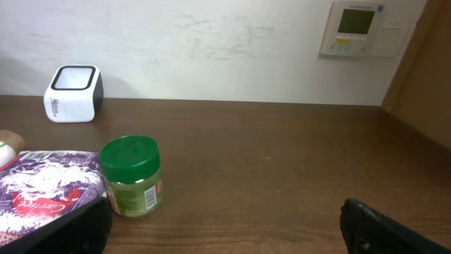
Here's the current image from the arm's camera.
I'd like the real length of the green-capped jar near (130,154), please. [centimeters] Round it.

Lengthwise, the green-capped jar near (130,154) comes in at around 10 cm.

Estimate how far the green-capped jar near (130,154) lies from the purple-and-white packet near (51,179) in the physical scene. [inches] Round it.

A string stretched from the purple-and-white packet near (51,179) to the green-capped jar near (130,154) would measure 4 in.

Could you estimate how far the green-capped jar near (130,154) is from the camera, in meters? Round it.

The distance from the camera to the green-capped jar near (130,154) is 0.27 m.

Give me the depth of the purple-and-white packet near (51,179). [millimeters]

The distance from the camera to the purple-and-white packet near (51,179) is 253 mm.

